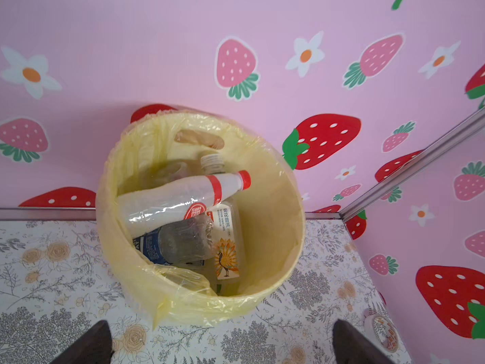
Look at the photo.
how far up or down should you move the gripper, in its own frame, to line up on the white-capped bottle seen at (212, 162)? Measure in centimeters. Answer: The up/down move of the end effector in its own frame that lines it up with the white-capped bottle seen at (212, 162) is 3.0cm down.
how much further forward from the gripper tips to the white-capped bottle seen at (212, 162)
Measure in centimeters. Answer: 32.1cm along the approach axis.
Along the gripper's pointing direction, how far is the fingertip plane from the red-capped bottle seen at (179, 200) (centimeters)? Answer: 21.0cm ahead.
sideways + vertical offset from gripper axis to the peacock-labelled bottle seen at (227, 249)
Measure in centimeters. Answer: Move the gripper 0.8cm to the right and 14.1cm down.
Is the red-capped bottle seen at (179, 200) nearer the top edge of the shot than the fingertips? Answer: Yes.
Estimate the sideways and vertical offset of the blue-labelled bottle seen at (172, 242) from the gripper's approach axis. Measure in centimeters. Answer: To center the blue-labelled bottle seen at (172, 242) on the tool axis, the gripper moves 7.9cm to the left and 12.7cm down.
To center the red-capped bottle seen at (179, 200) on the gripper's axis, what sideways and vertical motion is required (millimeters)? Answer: The sideways and vertical offset from the gripper's axis to the red-capped bottle seen at (179, 200) is 55mm to the left and 44mm down.
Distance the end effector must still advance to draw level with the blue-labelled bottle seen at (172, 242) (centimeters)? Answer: About 23.6cm, forward only.
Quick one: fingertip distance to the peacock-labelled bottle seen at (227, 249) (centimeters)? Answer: Close to 27.7cm.
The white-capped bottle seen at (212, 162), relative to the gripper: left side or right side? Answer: Looks like left.
